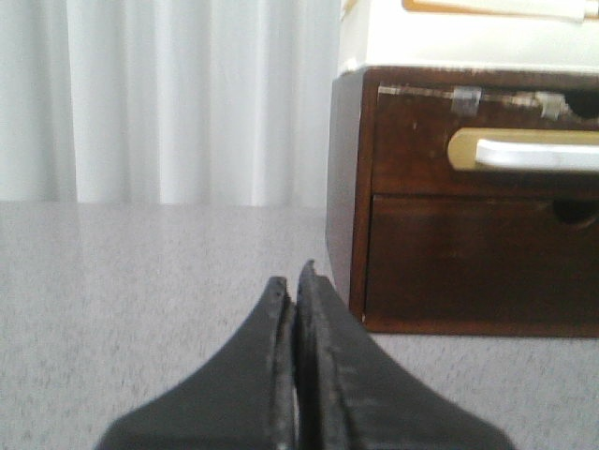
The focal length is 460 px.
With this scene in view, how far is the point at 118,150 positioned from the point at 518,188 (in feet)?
2.095

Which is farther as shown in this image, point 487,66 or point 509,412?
point 487,66

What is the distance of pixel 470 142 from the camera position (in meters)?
0.342

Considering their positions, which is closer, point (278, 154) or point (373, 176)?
point (373, 176)

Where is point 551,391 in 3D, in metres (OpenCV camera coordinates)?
(0.169, 0.126, 0.311)

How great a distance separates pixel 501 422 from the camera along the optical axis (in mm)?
280

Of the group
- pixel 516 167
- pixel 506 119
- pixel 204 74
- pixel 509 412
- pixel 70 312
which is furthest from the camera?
pixel 204 74

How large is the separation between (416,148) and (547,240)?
0.421ft

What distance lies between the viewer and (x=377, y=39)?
0.338 metres

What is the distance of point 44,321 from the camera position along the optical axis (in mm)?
390

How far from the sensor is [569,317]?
0.376 metres

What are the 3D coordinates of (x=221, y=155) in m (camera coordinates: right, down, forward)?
(-0.134, -0.083, 0.777)

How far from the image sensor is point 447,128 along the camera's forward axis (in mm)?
341

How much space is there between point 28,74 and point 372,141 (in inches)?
25.81

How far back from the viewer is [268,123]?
0.763 metres

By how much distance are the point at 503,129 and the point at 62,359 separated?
1.187 feet

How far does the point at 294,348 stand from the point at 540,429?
248 mm

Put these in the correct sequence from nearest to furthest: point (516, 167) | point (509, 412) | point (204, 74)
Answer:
point (509, 412) < point (516, 167) < point (204, 74)

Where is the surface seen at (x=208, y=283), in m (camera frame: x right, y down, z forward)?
(-0.095, 0.081, 0.472)

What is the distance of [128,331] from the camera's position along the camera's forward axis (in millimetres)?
375

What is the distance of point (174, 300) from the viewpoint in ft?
1.413

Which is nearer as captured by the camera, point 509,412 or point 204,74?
point 509,412

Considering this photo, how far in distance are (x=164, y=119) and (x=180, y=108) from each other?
0.033 metres
